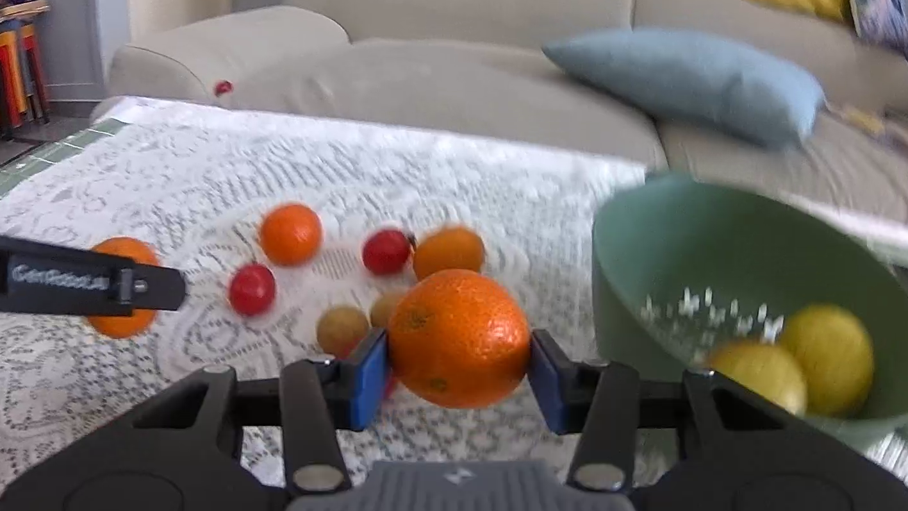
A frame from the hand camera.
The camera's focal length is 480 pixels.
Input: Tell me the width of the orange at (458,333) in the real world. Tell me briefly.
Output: Maybe 40 millimeters.
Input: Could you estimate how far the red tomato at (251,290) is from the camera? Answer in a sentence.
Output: I'd estimate 257 millimeters.
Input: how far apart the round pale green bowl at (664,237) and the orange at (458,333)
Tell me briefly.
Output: approx 197 millimeters
